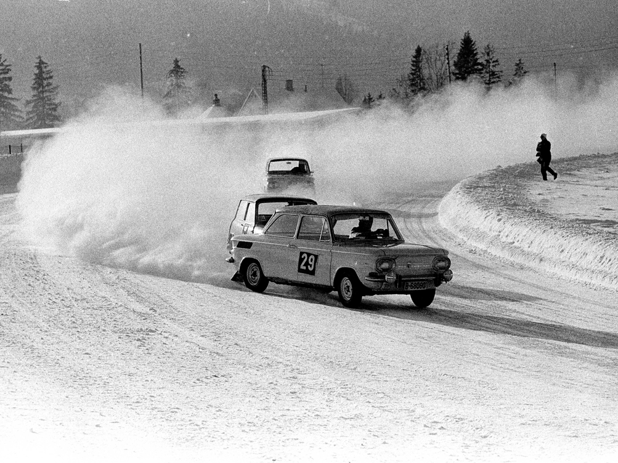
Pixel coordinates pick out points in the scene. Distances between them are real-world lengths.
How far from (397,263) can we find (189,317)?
3131 mm

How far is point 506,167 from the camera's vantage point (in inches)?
1583

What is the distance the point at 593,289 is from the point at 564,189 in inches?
642

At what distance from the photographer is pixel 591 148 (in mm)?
59697

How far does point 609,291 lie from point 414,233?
9.10 meters

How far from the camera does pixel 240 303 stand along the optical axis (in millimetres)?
13065

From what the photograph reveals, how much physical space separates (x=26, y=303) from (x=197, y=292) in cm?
274

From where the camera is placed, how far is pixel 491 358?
965cm

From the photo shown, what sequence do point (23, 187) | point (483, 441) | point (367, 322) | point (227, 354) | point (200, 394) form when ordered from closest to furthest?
1. point (483, 441)
2. point (200, 394)
3. point (227, 354)
4. point (367, 322)
5. point (23, 187)

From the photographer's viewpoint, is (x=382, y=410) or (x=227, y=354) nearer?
(x=382, y=410)

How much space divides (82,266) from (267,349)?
770 cm

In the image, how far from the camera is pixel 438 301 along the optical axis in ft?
44.2

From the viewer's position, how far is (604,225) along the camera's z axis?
2007 cm

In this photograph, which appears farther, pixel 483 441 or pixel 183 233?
pixel 183 233

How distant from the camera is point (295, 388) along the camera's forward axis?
27.5 ft

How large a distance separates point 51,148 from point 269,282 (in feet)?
76.3

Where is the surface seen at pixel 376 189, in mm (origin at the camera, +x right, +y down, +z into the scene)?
(3036, -1891, 36837)

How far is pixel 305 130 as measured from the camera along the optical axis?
64830 millimetres

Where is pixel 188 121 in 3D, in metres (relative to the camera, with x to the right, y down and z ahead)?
(-11.16, -10.17, 76.49)

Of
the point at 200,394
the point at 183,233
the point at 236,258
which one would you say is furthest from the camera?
the point at 183,233

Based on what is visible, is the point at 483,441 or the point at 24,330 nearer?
the point at 483,441

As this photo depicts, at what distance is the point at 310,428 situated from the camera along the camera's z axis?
7.12 meters

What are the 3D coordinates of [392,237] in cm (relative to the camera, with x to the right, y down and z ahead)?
(137, 11, 1345)
